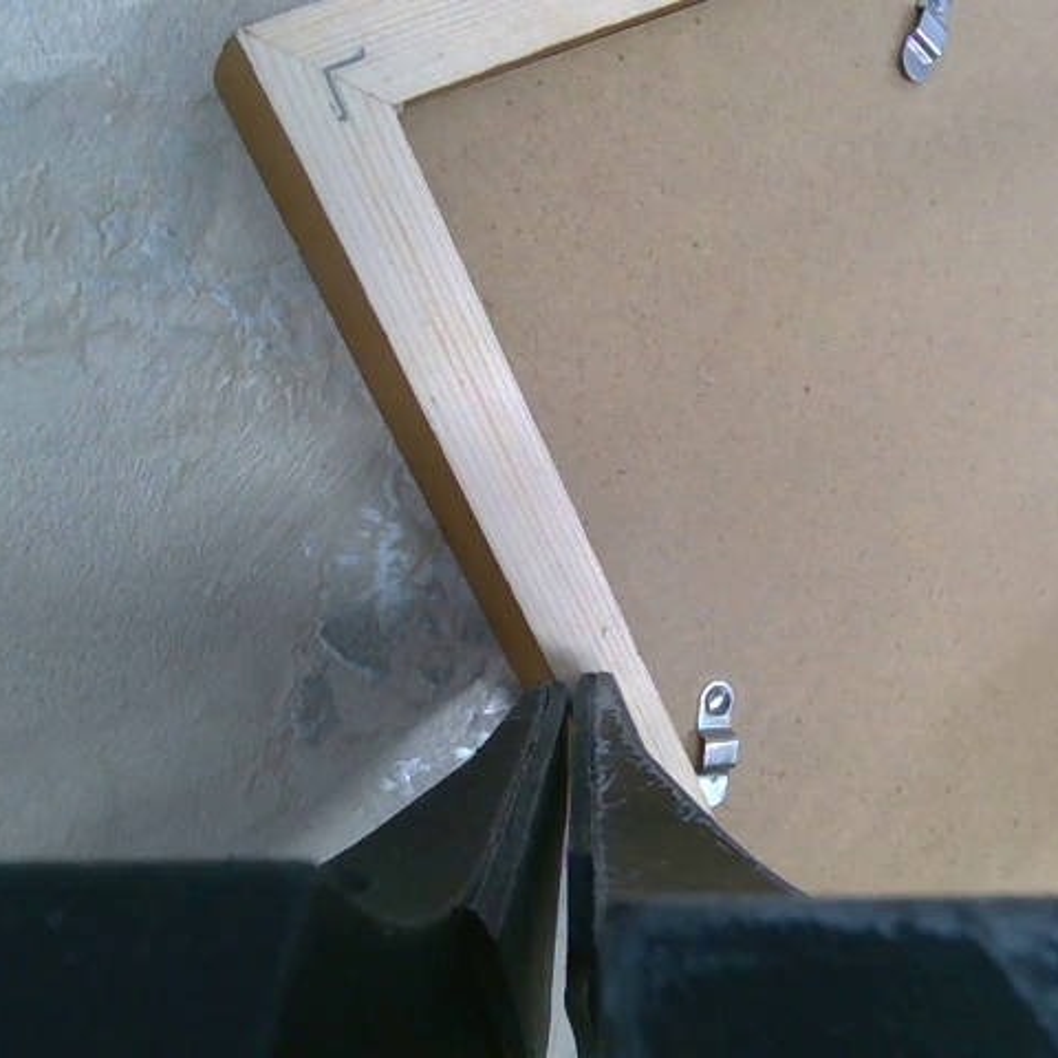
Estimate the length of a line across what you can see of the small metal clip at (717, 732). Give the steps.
Actual size ≈ 2.3 cm
Edges: (717, 682), (717, 803)
Apparent size = 803 − 682 = 121 px
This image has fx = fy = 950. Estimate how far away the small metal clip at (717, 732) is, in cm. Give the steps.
Depth = focal length × actual size / apparent size = 950 × 2.3 / 121 = 18.1 cm
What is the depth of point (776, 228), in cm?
17.2
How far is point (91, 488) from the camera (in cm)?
13.0
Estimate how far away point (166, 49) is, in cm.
12.9
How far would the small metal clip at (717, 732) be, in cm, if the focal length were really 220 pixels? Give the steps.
Depth = focal length × actual size / apparent size = 220 × 2.3 / 121 = 4.2 cm
